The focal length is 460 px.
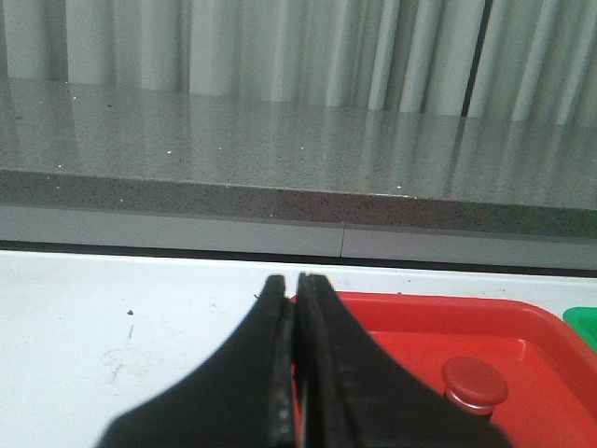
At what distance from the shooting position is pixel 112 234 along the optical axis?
0.54m

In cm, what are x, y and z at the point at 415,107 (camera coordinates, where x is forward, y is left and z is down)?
(103.9, -26.4, -21.6)

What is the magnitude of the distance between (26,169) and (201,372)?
0.52 m

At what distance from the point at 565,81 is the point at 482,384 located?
0.97 m

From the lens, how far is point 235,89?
102.7 cm

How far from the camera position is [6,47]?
1.00m

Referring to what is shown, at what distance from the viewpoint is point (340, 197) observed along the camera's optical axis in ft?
1.72

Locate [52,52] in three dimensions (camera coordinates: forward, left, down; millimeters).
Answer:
(1034, 553, -337)

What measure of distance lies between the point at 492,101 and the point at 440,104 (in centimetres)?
13.6

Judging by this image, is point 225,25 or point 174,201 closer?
point 174,201

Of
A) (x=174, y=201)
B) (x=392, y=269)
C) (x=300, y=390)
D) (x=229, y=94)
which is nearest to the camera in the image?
(x=300, y=390)

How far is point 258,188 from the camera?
515 millimetres

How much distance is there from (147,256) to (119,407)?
9.16 inches

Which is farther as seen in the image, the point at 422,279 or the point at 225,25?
the point at 225,25

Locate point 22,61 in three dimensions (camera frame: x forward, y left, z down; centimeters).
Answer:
(101.0, 60.5, -31.1)

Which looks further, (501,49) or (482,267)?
(501,49)

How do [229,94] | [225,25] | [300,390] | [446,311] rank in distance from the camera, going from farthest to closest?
1. [229,94]
2. [225,25]
3. [446,311]
4. [300,390]

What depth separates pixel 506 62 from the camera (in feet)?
3.39

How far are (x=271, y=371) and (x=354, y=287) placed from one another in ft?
1.48

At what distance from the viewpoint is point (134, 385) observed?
34.8 cm

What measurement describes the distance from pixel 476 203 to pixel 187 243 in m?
0.34

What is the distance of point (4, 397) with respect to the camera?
327 mm

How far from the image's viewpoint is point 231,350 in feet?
0.27
